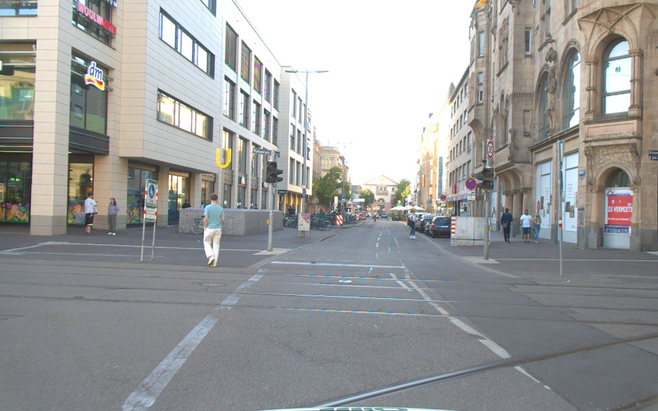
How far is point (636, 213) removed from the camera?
21.7 m

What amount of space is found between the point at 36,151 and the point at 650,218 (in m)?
25.3

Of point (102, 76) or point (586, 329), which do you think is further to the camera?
point (102, 76)

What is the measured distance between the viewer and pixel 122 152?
29378 mm

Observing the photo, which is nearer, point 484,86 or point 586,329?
point 586,329

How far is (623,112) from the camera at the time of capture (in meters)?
22.4

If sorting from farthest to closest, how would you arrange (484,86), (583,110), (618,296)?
1. (484,86)
2. (583,110)
3. (618,296)

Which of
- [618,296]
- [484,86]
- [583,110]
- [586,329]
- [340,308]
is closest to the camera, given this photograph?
[586,329]

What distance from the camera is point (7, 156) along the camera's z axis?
96.3 ft

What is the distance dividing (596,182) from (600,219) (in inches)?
57.9

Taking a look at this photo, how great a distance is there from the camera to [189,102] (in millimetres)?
35398

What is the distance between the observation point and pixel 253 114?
57738 mm

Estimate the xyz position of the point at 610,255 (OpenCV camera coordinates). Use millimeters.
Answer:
(10629, 1967, 21283)

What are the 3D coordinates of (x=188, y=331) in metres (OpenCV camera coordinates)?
(-1.89, 1.60, 7.18)

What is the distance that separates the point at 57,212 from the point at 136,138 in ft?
21.9

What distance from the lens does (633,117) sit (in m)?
21.4

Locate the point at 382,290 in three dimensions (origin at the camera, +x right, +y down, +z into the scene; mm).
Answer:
(1025, 1794, 11790)

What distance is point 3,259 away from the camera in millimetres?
15400

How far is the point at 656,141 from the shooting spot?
21.4m

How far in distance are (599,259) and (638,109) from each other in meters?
5.93

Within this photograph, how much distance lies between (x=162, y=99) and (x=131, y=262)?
18.1 metres

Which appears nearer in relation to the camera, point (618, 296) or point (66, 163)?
point (618, 296)

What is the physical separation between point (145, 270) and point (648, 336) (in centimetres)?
1132
